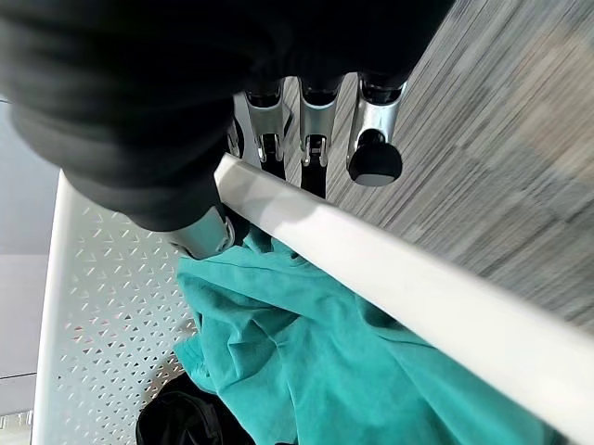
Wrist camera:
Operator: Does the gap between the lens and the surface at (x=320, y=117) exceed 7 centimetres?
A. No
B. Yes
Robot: B
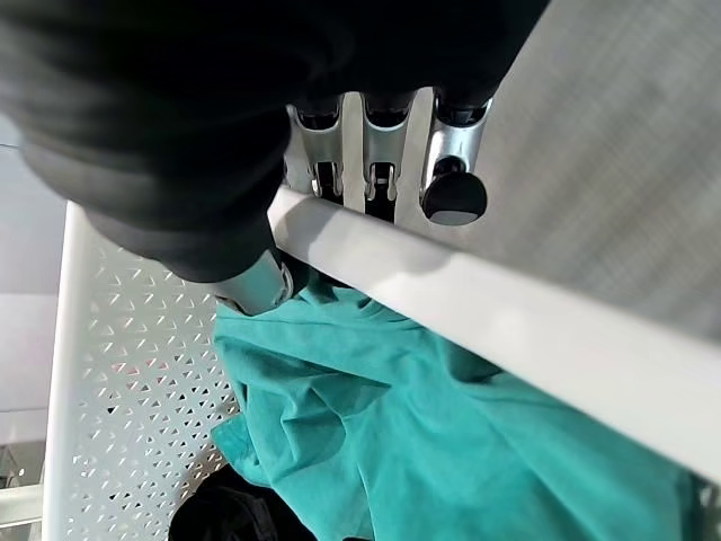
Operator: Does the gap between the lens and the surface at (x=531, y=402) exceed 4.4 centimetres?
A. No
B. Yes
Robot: B
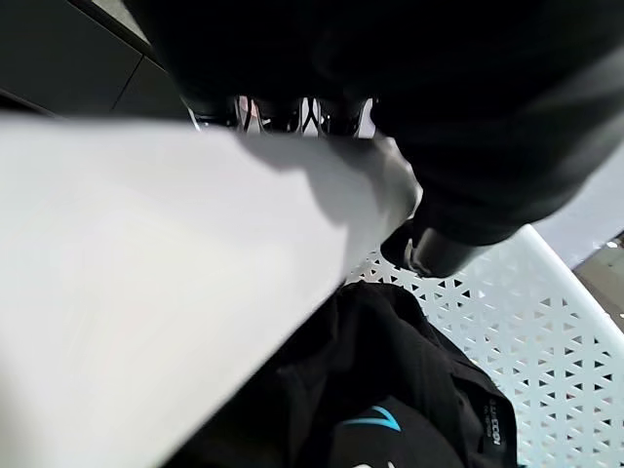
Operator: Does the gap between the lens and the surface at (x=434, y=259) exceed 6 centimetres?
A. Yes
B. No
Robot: A
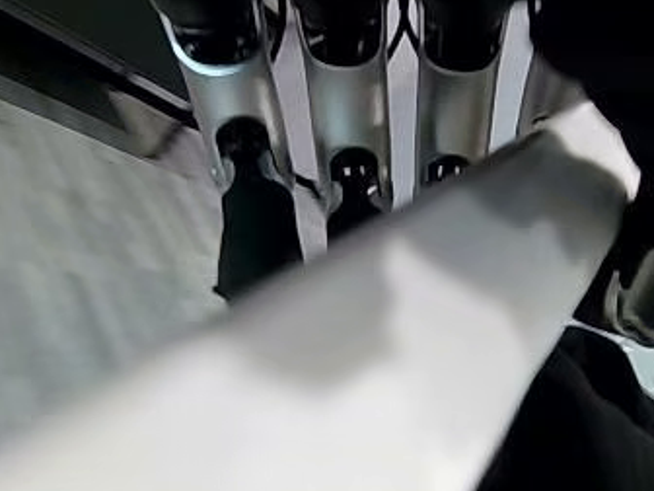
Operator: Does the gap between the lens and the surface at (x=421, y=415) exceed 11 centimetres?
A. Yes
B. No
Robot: B
